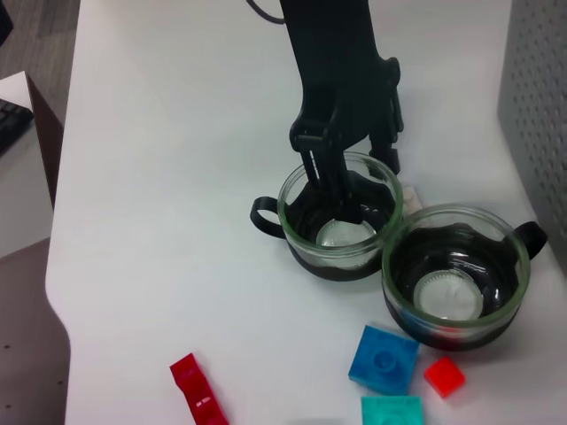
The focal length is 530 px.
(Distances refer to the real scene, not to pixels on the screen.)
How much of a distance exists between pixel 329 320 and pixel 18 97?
2.417 feet

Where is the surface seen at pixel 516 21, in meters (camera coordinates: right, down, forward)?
(0.129, -0.110, 0.306)

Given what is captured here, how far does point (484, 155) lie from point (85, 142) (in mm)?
321

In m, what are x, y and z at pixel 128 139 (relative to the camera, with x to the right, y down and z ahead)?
(-0.135, -0.064, 0.455)

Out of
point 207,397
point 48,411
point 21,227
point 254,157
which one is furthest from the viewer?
point 48,411

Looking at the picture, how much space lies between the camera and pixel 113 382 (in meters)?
0.333

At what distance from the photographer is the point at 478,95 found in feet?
1.349

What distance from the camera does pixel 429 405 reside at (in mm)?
292

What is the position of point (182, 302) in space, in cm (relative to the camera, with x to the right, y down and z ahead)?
(-7.1, 5.7, 35.6)

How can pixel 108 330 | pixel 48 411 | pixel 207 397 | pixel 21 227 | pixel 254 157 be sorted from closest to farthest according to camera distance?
pixel 207 397
pixel 108 330
pixel 254 157
pixel 21 227
pixel 48 411

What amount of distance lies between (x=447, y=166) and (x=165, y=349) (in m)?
0.227

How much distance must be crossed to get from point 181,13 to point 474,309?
408 millimetres

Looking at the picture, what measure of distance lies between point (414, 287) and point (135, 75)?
0.328 m

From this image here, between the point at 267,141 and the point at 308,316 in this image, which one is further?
the point at 267,141

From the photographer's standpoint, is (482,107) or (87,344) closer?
(87,344)

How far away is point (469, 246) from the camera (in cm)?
31.8

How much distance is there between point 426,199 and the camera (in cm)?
36.7

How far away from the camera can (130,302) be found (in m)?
0.363

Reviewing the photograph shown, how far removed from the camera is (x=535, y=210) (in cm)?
34.1

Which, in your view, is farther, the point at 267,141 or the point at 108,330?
the point at 267,141

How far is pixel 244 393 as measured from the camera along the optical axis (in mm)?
314

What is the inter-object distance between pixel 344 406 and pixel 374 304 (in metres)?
0.064

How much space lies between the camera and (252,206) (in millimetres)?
391
